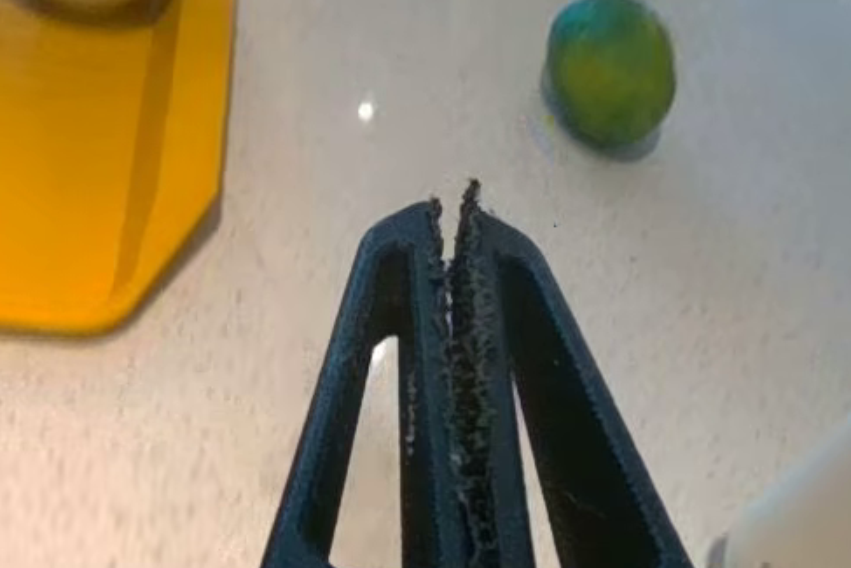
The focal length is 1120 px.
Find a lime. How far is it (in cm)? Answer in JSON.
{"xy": [605, 37], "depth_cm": 54.5}
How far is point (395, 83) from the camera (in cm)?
58.2
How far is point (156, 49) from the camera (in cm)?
54.7
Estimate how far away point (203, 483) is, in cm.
41.8
